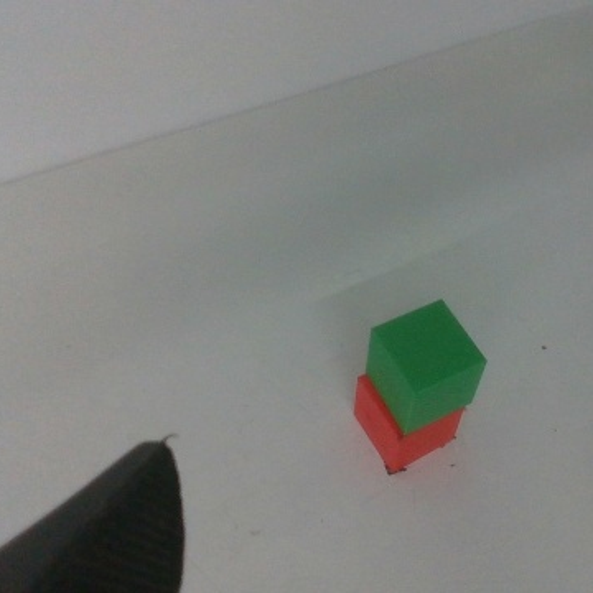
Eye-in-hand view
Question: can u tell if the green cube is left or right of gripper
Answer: The green cube is positioned to the gripper's right.

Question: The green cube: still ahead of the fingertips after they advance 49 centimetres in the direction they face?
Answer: no

